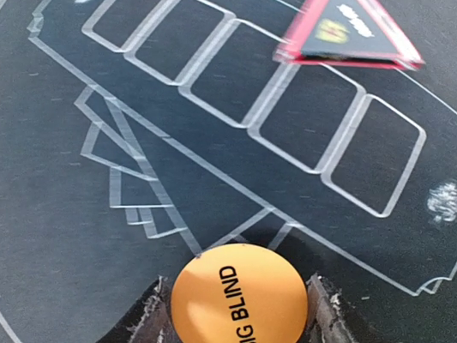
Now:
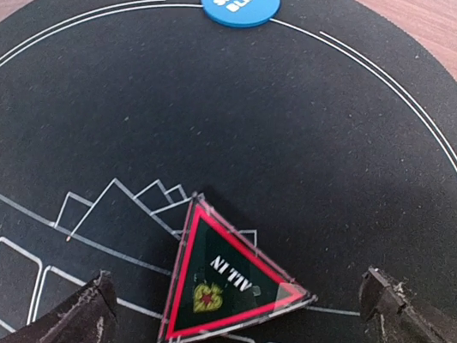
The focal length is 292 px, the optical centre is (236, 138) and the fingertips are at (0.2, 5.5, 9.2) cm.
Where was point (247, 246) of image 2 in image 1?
[373, 8]
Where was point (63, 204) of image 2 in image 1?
out of view
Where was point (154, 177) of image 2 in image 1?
out of view
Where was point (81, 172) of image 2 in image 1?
out of view
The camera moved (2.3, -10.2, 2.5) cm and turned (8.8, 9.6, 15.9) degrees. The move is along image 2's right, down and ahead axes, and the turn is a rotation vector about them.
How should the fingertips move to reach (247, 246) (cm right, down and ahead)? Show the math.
Same point in image 1: (373, 8)
Lens distortion: too large to triangulate
Depth ≈ 11.5 cm
Right of the camera ≈ 0.4 cm
Down from the camera ≈ 4.5 cm
From the fingertips = (right, down, depth) - fingertips = (0.4, 4.5, 11.5) - (0.2, 5.5, 9.2) = (0.2, -1.0, 2.3) cm
Would closing now pinch that exact spot? no
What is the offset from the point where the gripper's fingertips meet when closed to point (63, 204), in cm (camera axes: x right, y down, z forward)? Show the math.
Same point in image 1: out of view, so can't triangulate
Depth ≈ 12.2 cm
Right of the camera ≈ -8.4 cm
Down from the camera ≈ 3.2 cm
From the fingertips = (right, down, depth) - fingertips = (-8.4, 3.2, 12.2) - (0.2, 5.5, 9.2) = (-8.6, -2.3, 3.0) cm
Would closing now pinch that exact spot? no
